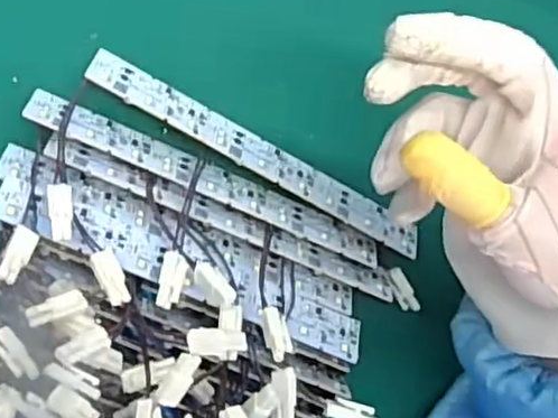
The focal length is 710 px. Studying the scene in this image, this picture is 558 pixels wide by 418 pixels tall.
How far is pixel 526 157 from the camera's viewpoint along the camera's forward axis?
0.922ft

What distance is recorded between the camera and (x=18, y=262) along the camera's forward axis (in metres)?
0.291

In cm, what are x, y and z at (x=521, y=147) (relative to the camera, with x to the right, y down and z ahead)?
(9.2, -2.4, 28.2)

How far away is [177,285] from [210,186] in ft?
0.181

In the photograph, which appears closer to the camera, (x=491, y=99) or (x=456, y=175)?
(x=456, y=175)

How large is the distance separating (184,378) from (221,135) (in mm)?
123

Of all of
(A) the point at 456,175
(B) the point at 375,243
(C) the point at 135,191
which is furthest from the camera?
(B) the point at 375,243

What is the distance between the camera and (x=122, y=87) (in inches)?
13.31

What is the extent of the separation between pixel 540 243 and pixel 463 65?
0.072m

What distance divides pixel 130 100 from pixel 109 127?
19 mm

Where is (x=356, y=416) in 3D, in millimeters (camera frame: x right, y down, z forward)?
(37, 99, 344)

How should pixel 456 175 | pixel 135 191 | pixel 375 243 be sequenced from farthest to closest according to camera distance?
pixel 375 243 > pixel 135 191 > pixel 456 175

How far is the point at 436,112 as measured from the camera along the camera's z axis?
1.004 feet

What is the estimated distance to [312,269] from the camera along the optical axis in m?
0.368

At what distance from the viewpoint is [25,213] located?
311 millimetres

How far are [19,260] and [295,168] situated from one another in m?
0.149

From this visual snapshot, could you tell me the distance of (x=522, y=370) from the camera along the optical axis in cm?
31.9

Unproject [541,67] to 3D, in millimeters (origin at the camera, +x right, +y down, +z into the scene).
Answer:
(96, -52, 274)

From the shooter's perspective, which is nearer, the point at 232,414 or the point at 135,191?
the point at 232,414

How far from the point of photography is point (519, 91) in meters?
0.279

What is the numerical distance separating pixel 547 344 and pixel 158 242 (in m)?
0.176

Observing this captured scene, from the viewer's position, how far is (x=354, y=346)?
36.8 centimetres
